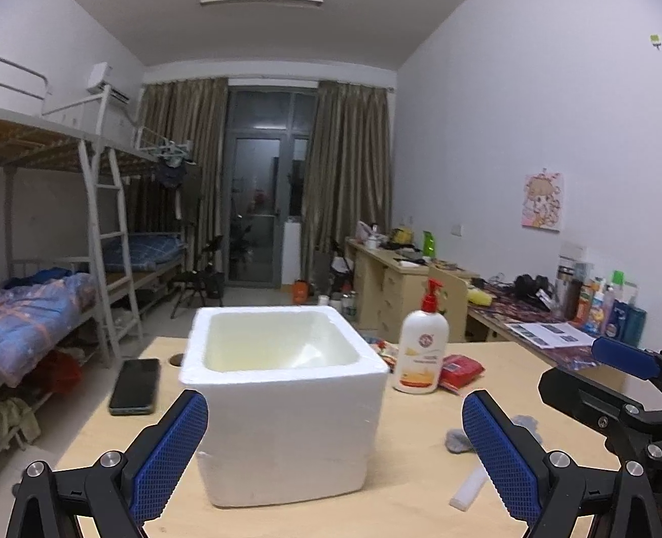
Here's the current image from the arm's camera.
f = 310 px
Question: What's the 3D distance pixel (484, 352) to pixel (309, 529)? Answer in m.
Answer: About 0.61 meters

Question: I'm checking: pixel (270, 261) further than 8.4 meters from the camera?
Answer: No

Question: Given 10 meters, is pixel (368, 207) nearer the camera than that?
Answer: Yes

